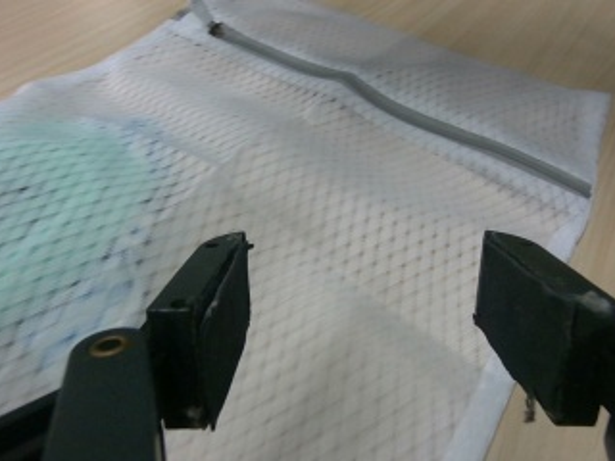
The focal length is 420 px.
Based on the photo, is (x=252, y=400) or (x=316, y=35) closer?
(x=252, y=400)

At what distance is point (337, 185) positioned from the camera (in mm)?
212

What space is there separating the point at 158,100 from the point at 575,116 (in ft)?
0.829

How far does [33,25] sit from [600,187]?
0.391m

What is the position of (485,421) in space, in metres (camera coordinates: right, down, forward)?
(0.063, 0.068, 0.144)

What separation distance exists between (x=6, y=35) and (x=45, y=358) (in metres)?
0.267

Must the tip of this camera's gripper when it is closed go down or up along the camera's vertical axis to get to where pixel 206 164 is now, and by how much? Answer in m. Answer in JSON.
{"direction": "up", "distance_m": 0.041}

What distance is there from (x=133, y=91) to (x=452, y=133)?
0.193 metres

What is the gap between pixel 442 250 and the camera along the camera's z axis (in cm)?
18.7

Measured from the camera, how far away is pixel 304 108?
251 mm

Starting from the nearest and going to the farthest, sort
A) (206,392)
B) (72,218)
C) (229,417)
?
(206,392)
(229,417)
(72,218)

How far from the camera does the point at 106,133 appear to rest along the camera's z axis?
216 mm

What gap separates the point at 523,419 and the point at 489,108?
181mm

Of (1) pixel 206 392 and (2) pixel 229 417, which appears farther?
(2) pixel 229 417

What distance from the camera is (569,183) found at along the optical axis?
210 mm

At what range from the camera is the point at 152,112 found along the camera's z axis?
244 millimetres

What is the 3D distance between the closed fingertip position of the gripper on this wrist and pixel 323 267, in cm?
7.1

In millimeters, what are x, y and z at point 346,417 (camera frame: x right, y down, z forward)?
(14, 66, 145)

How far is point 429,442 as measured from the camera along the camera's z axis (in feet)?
0.460

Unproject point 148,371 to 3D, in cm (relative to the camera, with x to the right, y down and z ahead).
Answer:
(-2.3, 2.0, 6.2)

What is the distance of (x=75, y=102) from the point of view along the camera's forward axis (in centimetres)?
25.1

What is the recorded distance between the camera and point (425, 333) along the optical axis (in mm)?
164

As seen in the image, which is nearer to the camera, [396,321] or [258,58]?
[396,321]

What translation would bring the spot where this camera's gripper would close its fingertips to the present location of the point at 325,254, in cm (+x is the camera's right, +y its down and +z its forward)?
(-0.8, 0.3, 7.4)

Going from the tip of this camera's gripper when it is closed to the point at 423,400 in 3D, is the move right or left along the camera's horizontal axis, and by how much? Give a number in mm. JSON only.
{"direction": "right", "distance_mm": 26}

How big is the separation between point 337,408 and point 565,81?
259 mm

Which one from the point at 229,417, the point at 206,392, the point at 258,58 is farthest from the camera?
the point at 258,58
